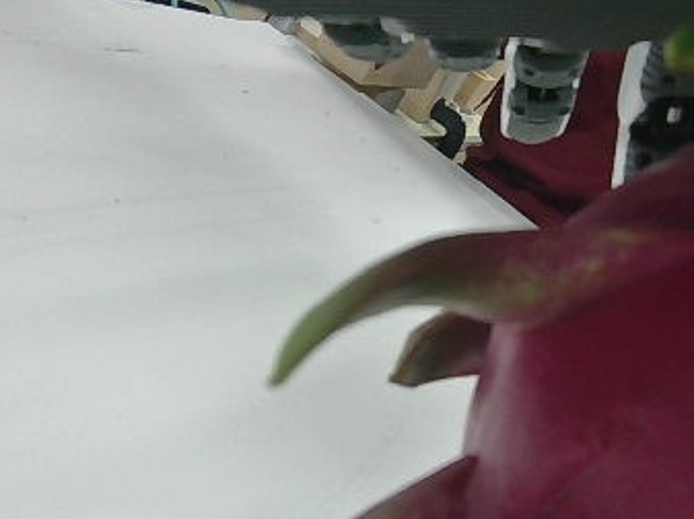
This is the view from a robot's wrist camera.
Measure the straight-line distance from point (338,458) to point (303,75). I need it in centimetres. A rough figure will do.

around 80 cm

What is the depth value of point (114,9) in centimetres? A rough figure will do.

around 109 cm

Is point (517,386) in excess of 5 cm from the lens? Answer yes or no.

yes

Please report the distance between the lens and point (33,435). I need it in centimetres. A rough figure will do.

around 48 cm

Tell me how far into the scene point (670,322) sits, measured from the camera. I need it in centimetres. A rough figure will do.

around 10 cm

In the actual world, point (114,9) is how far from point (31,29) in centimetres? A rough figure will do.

around 19 cm

